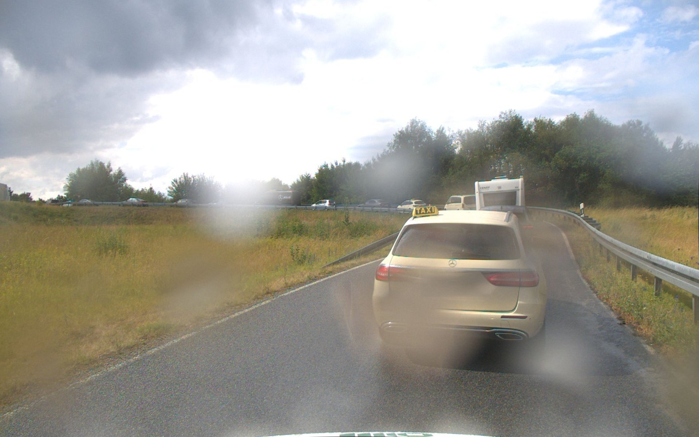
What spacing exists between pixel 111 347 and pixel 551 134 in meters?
68.8

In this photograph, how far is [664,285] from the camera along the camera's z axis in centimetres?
932

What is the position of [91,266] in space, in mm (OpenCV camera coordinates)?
(-6512, 1218, 14511)

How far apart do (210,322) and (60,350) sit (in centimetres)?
191

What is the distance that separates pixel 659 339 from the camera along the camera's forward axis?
6.59m

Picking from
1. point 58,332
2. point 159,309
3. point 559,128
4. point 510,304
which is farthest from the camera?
point 559,128

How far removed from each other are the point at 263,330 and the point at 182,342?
1.03 m

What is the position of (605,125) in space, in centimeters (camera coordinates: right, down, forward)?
(2922, -991, 6870)

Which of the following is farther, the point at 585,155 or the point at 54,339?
the point at 585,155

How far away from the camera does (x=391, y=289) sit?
580 cm

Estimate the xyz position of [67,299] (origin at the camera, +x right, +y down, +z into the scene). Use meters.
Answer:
(-5.21, 1.45, 10.63)

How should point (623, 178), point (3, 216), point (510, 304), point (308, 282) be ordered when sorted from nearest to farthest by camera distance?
point (510, 304), point (308, 282), point (623, 178), point (3, 216)

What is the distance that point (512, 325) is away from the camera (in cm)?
544

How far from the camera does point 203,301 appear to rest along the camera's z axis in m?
10.3

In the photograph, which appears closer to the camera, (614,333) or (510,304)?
(510,304)

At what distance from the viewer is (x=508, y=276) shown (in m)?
5.51

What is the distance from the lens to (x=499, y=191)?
27796 mm

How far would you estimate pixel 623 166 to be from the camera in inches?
2358

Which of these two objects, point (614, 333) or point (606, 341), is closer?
point (606, 341)

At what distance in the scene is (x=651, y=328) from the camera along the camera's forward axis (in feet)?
23.6

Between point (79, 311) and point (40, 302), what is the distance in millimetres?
1217

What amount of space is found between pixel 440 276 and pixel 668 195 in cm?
6585

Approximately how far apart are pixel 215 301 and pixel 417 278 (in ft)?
17.6
